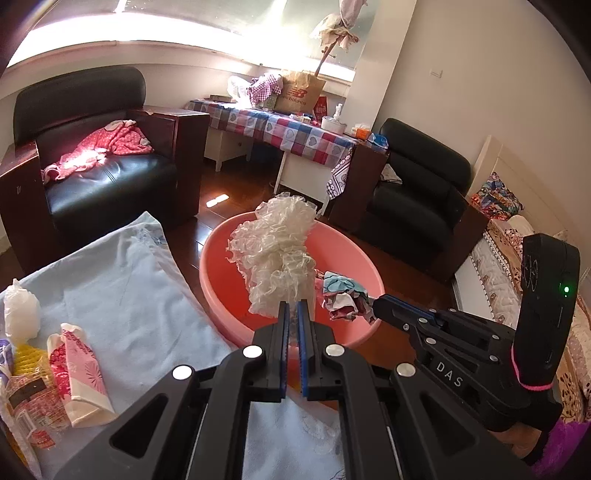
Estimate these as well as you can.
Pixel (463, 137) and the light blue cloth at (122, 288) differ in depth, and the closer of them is the light blue cloth at (122, 288).
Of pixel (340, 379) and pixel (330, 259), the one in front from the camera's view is pixel (340, 379).
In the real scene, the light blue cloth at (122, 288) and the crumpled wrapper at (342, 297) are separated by 23.6 centimetres, point to point.
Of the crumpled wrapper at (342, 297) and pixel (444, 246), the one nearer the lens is the crumpled wrapper at (342, 297).
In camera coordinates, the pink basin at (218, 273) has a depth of 27.7 centimetres.
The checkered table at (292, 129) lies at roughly 123.9 centimetres from the camera.
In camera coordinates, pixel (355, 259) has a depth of 32.4 centimetres.
